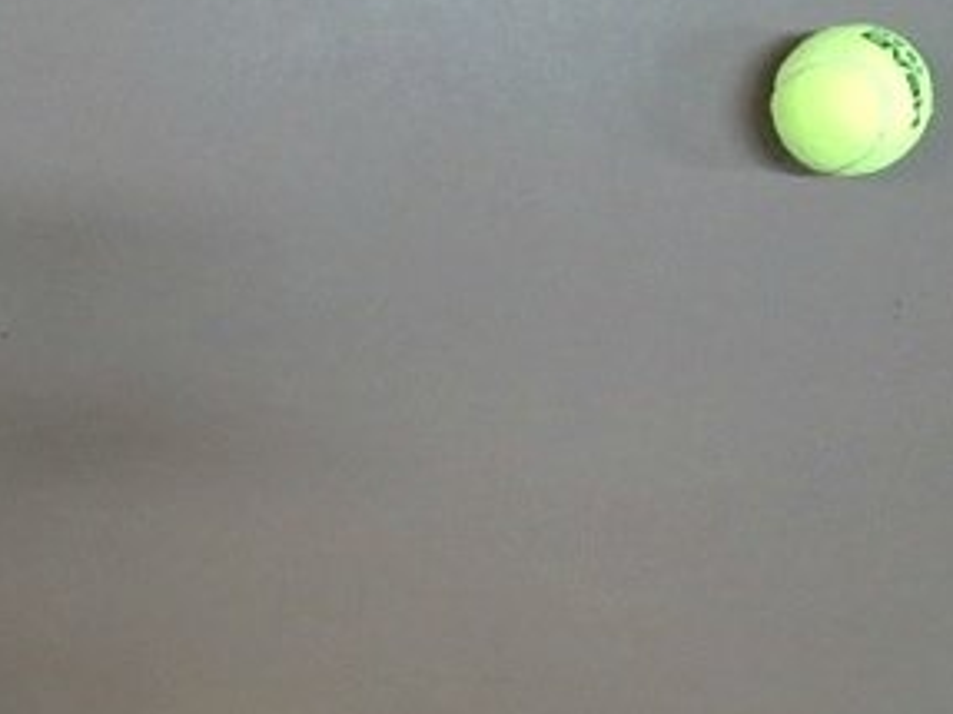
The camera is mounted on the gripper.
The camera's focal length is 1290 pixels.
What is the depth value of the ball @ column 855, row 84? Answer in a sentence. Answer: The ball @ column 855, row 84 sits 55.2 centimetres from the camera.
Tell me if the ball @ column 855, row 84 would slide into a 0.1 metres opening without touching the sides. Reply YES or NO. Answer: YES.
